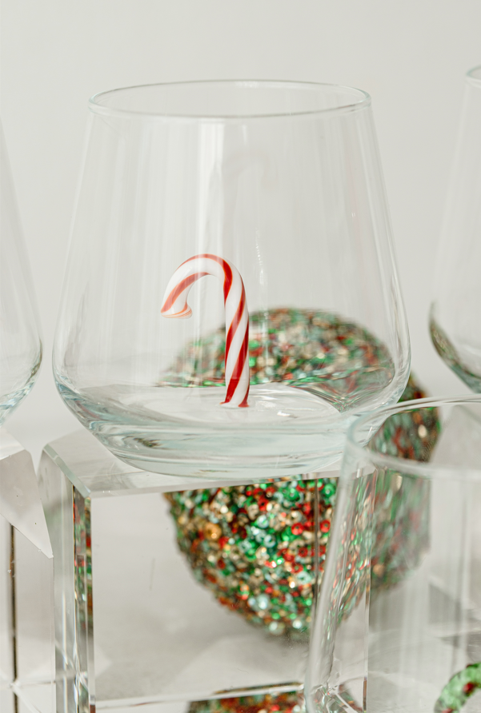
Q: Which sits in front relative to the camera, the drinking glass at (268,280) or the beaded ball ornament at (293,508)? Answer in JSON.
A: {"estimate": "drinking glass"}
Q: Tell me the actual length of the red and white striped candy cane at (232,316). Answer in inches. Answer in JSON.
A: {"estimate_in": 1.6}
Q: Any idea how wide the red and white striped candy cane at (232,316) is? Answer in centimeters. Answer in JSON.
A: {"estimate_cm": 2.1}
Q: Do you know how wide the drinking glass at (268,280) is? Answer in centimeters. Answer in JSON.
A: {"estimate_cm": 10.0}
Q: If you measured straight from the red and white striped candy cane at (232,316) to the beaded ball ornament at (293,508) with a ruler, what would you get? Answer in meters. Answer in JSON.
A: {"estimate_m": 0.074}
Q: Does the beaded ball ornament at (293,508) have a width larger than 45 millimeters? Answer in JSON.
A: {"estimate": true}
